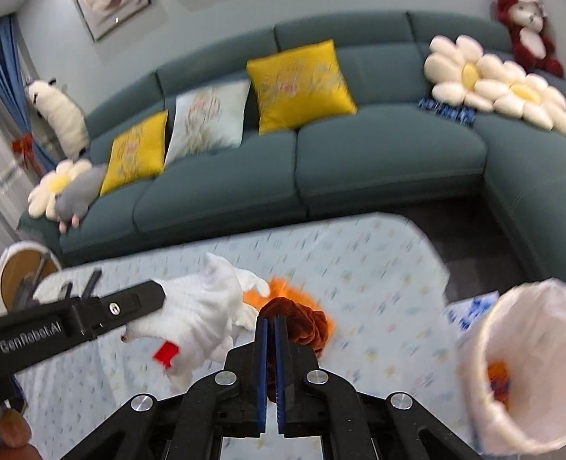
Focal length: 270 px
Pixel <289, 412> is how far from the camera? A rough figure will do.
approx. 6 centimeters
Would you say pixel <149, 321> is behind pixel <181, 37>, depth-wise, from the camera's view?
no
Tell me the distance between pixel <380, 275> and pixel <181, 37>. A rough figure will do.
approx. 162 centimeters
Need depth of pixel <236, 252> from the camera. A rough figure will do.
approx. 54 centimeters
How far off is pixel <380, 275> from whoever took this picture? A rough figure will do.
approx. 40 centimeters
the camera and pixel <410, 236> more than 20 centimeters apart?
yes
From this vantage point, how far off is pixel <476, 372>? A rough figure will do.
approx. 22 centimeters
